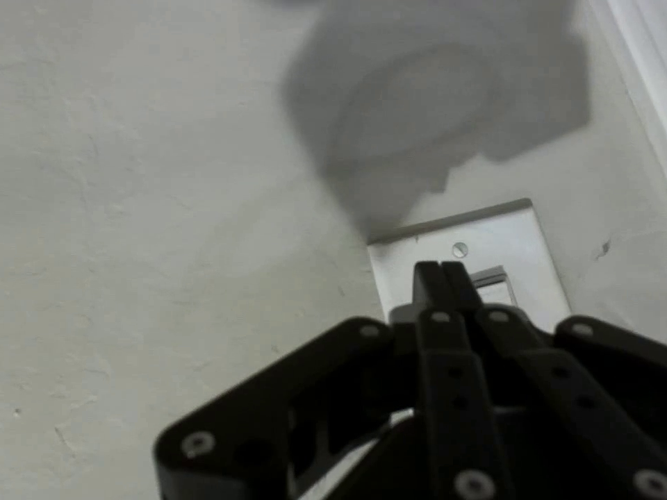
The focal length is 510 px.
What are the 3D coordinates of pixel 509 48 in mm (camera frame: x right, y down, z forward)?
(91, -104, 260)

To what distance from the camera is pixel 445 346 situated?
0.112m

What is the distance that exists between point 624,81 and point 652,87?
1.3 cm

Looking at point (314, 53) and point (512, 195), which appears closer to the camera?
point (512, 195)

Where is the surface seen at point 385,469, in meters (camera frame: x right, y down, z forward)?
(0.008, 0.036, 0.083)

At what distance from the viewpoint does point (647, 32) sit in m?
0.258

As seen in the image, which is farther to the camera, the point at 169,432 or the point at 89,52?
the point at 89,52

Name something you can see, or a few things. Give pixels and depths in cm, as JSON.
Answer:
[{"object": "switch plate", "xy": [519, 244], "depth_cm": 22.9}]

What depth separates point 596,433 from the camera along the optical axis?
7.8cm

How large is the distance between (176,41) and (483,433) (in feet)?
0.829

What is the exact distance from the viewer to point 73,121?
25.5cm

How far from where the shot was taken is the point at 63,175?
0.814ft

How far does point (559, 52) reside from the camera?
0.849 feet

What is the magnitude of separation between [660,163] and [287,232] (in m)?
0.181

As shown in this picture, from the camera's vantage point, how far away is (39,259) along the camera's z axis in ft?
0.780

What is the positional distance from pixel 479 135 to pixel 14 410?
242 mm

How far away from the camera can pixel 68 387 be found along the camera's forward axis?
0.728 ft
